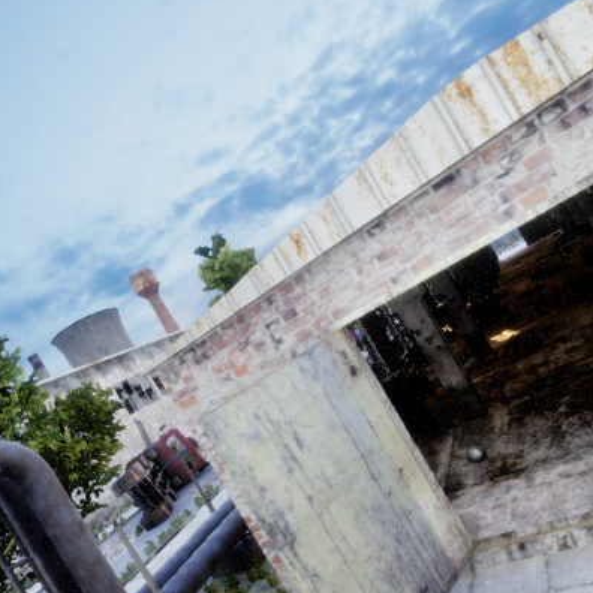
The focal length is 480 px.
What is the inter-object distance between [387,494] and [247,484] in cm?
221

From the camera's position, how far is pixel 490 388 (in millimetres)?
13804

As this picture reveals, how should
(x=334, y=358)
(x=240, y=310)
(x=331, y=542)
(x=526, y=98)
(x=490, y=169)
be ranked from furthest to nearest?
(x=240, y=310)
(x=334, y=358)
(x=490, y=169)
(x=526, y=98)
(x=331, y=542)

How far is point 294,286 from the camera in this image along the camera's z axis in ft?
24.0

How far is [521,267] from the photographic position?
36.6 metres

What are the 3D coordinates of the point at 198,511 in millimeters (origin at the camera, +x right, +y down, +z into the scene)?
(-4006, 8758, 18162)

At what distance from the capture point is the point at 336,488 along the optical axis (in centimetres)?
578

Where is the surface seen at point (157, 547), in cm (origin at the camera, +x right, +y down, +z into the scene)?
(-523, 945, 1652)

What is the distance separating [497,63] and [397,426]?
15.0 feet

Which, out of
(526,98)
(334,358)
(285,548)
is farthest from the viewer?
(334,358)

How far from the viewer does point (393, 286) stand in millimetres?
6783

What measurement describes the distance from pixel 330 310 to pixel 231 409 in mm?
2434

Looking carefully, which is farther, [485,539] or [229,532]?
[229,532]

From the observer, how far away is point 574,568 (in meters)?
5.75

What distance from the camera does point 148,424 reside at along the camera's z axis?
1376 inches

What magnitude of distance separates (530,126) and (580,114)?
0.47m

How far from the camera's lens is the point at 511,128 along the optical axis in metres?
6.05

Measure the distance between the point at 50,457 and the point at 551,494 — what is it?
922cm

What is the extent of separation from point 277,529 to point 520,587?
11.0ft

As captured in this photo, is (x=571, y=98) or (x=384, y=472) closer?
(x=571, y=98)

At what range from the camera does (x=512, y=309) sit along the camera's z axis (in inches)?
917

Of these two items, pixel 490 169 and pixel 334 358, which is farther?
pixel 334 358

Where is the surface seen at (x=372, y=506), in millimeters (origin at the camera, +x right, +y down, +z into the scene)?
(977, 2765, 6013)
